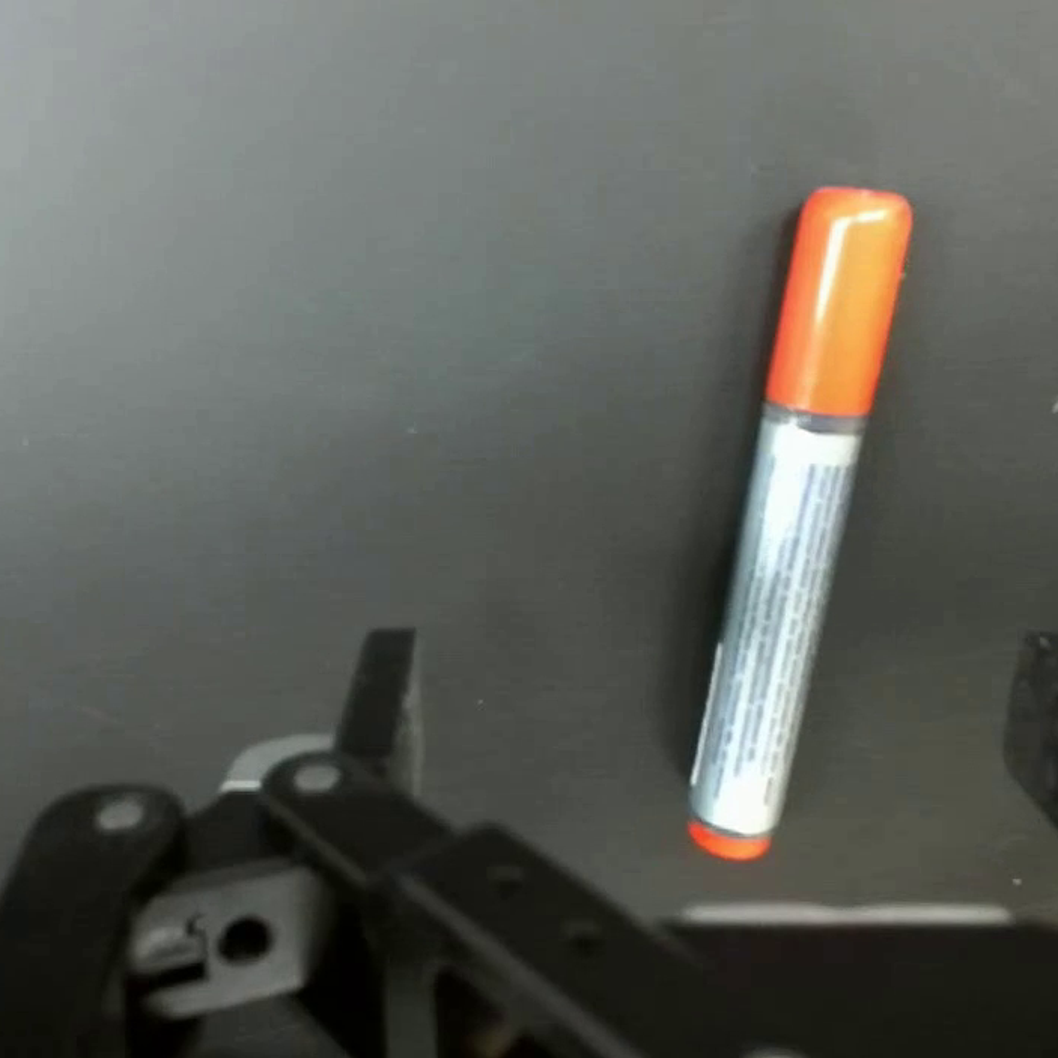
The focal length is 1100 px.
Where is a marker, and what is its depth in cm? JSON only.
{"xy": [793, 525], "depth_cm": 19.6}
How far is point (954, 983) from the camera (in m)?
0.089
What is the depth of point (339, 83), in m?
0.187
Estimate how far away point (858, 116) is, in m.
0.188
